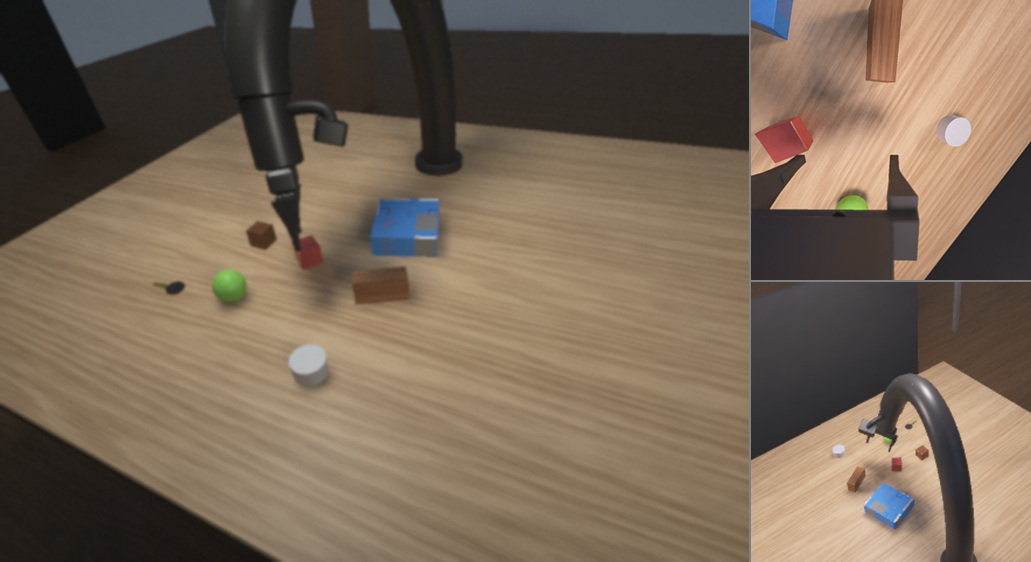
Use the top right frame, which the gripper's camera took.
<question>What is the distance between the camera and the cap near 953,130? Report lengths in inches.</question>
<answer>8.1 inches.</answer>
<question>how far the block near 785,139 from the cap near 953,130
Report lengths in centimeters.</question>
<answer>18.9 centimeters.</answer>
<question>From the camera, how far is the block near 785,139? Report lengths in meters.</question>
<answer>0.147 meters.</answer>
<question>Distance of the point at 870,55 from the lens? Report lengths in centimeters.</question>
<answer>14.8 centimeters.</answer>
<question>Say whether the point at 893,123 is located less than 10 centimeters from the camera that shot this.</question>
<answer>No.</answer>
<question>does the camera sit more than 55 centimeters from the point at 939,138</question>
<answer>No.</answer>
